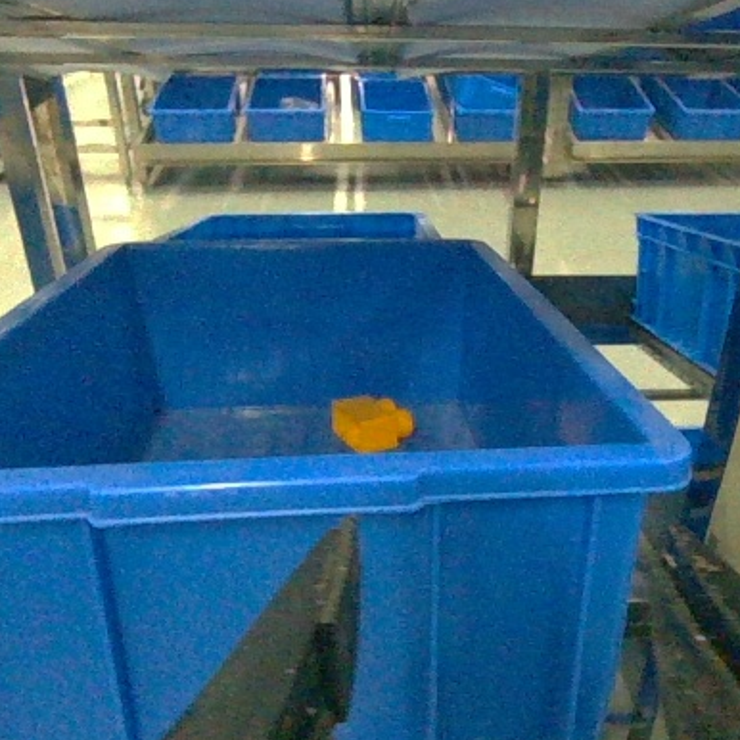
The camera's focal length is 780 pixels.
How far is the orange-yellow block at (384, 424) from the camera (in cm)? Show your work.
Actual span ≈ 7.6 cm
Edges: (332, 424), (415, 424)
Apparent span = 415 − 332 = 83 px
Depth = focal length × actual span ÷ apparent span = 780 × 7.6 ÷ 83 = 71.4 cm
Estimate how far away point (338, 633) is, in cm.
8.4
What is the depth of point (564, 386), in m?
0.436
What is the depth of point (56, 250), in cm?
109.0
